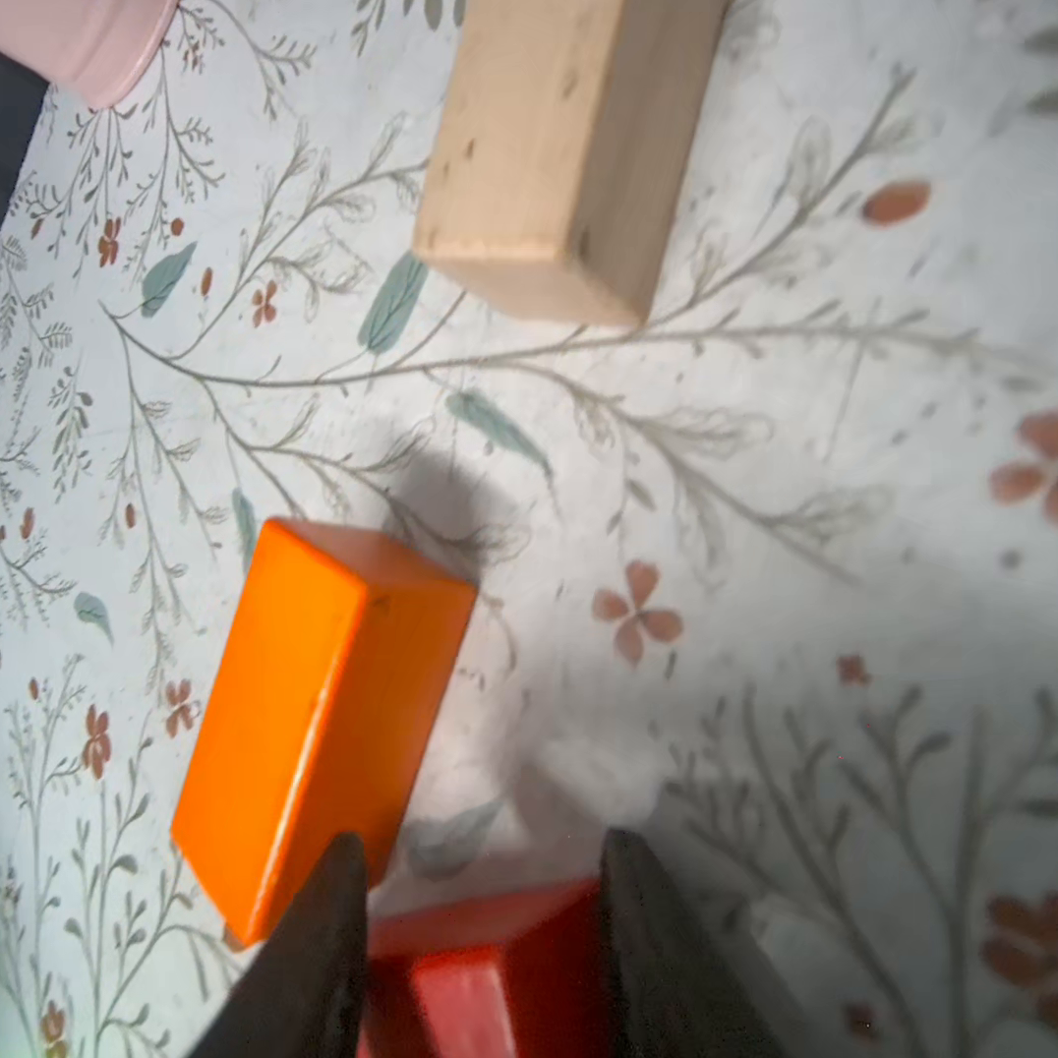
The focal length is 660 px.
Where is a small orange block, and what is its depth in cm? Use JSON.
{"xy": [354, 616], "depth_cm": 10.1}
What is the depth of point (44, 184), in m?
0.290
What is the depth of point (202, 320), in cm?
19.5
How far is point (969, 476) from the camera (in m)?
0.081
